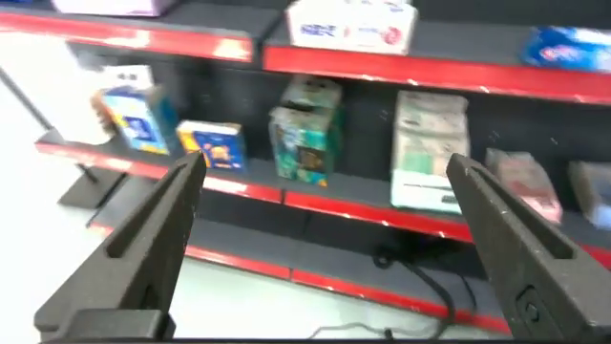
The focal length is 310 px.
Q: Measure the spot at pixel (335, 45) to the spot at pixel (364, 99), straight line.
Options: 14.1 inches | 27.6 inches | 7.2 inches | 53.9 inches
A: 14.1 inches
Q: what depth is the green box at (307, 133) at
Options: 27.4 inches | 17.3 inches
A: 27.4 inches
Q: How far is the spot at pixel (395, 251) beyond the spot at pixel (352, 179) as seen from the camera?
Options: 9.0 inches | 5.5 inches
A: 9.0 inches
